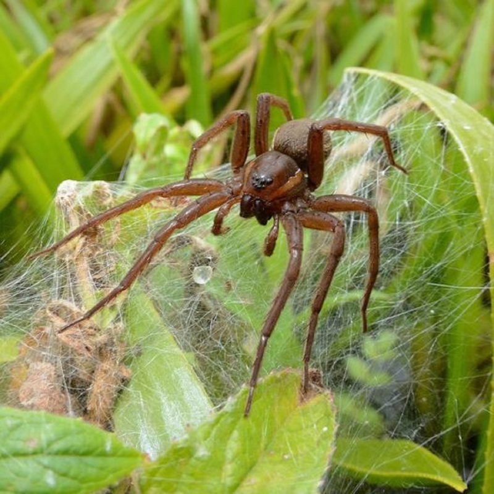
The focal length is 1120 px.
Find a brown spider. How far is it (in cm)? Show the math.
Pixel: (265, 200)
Edges: (33, 256), (391, 157)
Size in pixels = sqrt((391 - 33)**2 + (256 - 157)**2) = 371 px
True size ~ 5.6 cm
Distance = focal length * true size / size in pixels = 1120 * 5.6 / 371 = 16.9 cm
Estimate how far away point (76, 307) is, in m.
0.144
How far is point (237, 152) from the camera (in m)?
0.176
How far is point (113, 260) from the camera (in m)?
0.153
